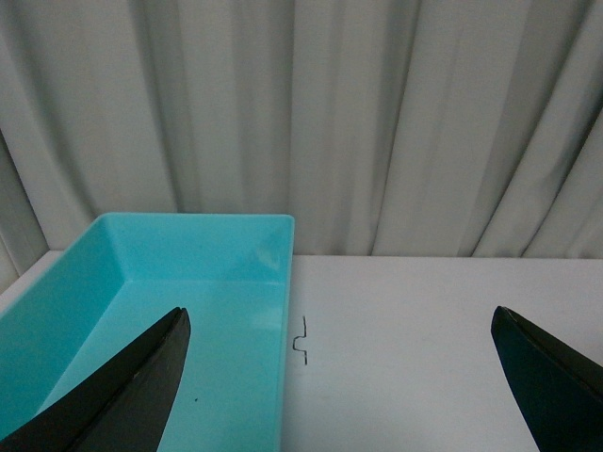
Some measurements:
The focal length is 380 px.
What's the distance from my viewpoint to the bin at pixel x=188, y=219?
46.5cm.

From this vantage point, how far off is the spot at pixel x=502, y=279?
It's 53.3cm away.

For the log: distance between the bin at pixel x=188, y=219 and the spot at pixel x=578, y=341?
I'd say 48.9cm.

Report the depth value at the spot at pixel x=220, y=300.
It's 47.8cm away.

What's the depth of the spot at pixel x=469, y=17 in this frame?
The camera is 38.2cm from the spot at pixel x=469, y=17.

